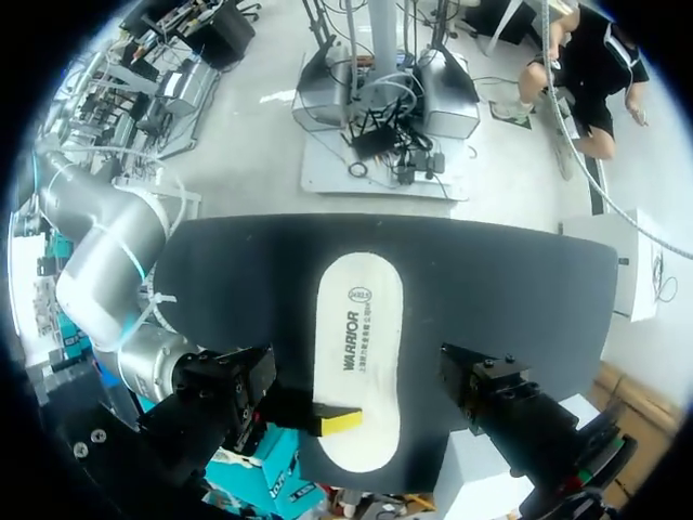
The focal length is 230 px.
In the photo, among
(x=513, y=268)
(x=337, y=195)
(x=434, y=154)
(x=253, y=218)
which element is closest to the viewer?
(x=513, y=268)

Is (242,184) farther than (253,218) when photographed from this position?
Yes

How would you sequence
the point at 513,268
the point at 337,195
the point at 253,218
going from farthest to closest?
1. the point at 337,195
2. the point at 253,218
3. the point at 513,268

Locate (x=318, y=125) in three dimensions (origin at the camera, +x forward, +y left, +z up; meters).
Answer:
(0.897, 0.161, 0.649)

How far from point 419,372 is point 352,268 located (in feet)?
0.901

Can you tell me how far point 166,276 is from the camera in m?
0.419

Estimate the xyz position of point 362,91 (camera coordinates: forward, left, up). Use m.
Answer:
(0.703, -0.032, 0.686)

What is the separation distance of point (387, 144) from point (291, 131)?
542 millimetres

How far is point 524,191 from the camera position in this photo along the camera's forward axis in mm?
922

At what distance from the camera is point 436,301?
0.335 metres

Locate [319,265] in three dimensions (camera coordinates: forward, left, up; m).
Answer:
(0.357, 0.053, 0.001)

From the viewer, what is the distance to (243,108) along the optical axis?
3.581 feet

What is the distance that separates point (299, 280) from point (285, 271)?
0.029 metres

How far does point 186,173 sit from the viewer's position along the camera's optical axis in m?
1.177

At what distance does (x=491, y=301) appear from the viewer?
322 mm

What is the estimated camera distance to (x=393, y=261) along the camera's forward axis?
0.341m

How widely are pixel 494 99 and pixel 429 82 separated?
0.610 metres

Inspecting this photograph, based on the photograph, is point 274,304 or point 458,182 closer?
point 274,304

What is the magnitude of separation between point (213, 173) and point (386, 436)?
1518 mm

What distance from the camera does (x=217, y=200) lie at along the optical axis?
115.1cm

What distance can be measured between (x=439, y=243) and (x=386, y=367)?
0.221m

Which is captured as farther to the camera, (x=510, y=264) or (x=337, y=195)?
(x=337, y=195)

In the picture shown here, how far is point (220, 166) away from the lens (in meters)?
1.134
